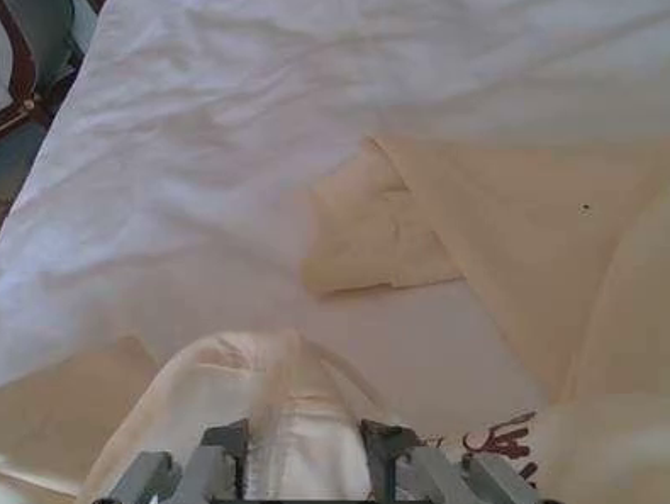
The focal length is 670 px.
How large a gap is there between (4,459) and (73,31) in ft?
11.273

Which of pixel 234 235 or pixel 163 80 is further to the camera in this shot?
pixel 163 80

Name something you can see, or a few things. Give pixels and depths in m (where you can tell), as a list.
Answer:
- white duvet [416, 31]: 0.529 m
- clothes [280, 387]

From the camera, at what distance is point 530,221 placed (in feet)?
1.121

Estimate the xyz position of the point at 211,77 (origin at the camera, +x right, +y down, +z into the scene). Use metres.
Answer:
(-0.125, -0.176, 0.672)

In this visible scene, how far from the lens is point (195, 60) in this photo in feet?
2.412

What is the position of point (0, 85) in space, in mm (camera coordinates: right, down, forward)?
(-1386, -694, 2671)

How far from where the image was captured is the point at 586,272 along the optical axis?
0.302 meters

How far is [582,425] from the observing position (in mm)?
214

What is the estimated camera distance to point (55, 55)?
9.546ft

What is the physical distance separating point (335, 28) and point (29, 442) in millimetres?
457

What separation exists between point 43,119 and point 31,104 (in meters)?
0.082

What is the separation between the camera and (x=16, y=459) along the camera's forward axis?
25.7 centimetres

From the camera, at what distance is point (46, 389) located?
12.09 inches

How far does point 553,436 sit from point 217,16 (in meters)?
0.734

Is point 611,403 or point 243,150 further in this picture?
point 243,150

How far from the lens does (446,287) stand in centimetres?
33.2
